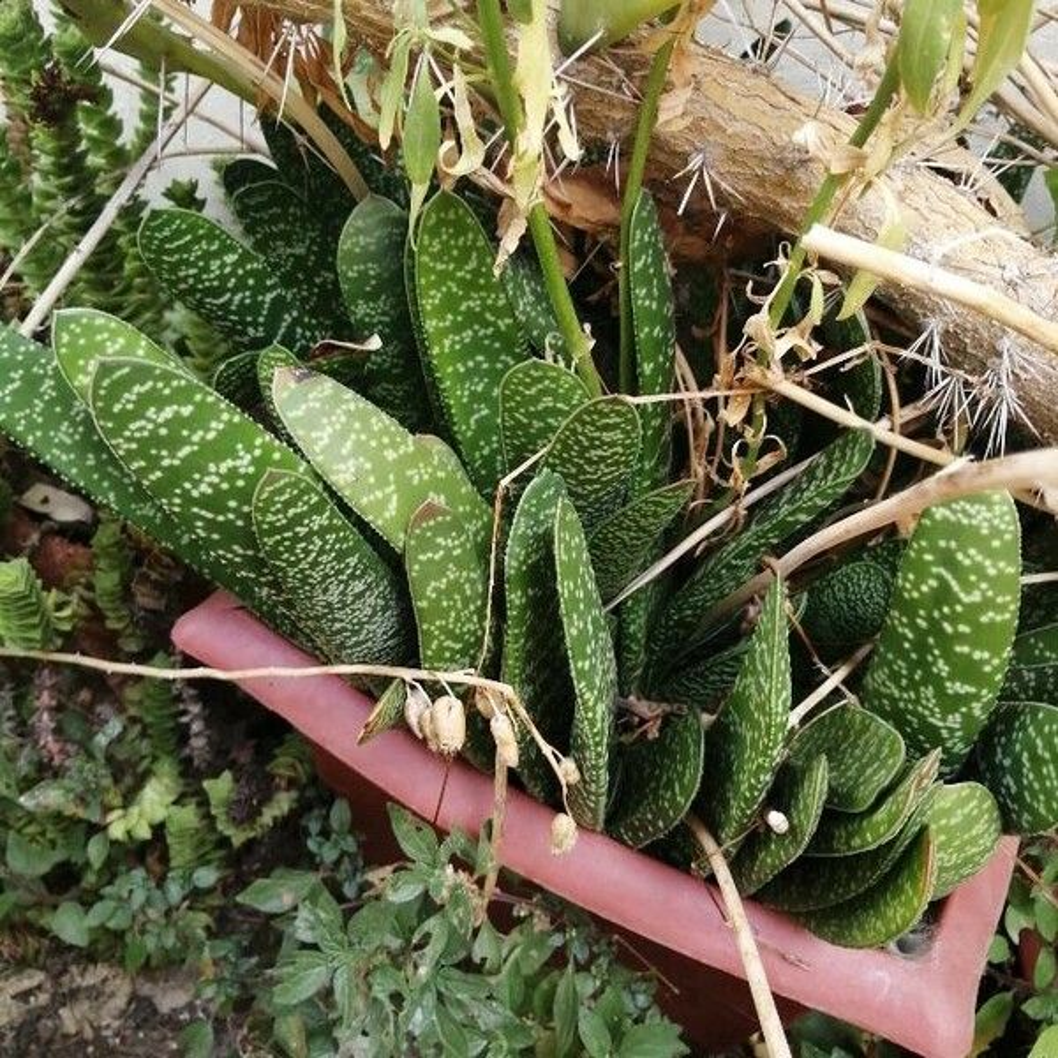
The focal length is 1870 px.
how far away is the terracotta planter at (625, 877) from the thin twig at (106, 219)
Just about 41.1 centimeters.
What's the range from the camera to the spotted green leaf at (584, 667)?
Maybe 74.2 centimeters.
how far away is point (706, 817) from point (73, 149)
Approximately 46.3 centimeters.
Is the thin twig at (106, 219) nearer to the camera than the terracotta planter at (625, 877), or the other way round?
The terracotta planter.
